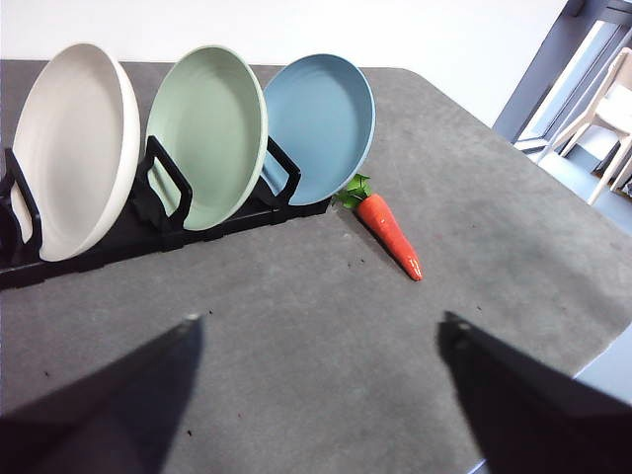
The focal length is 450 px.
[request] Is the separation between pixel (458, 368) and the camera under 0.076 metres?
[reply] nope
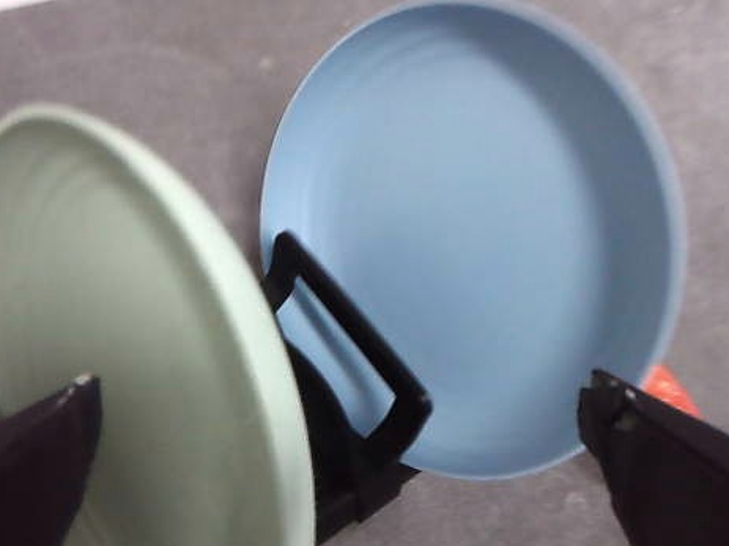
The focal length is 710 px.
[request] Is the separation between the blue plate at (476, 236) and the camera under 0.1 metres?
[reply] nope
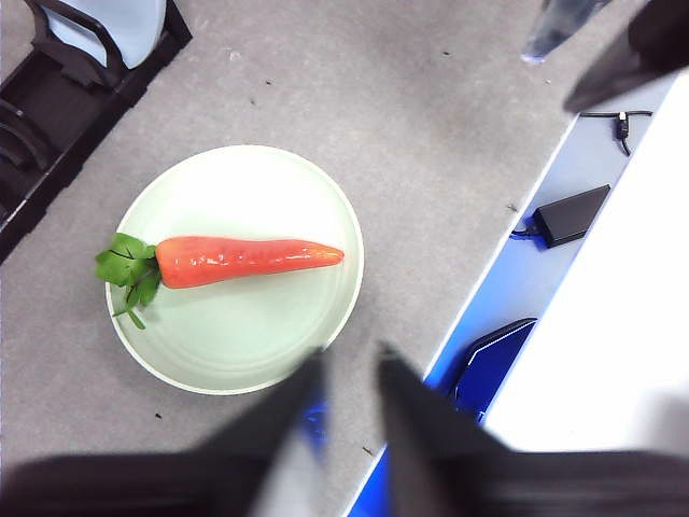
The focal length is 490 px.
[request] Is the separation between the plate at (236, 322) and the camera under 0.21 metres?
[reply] nope
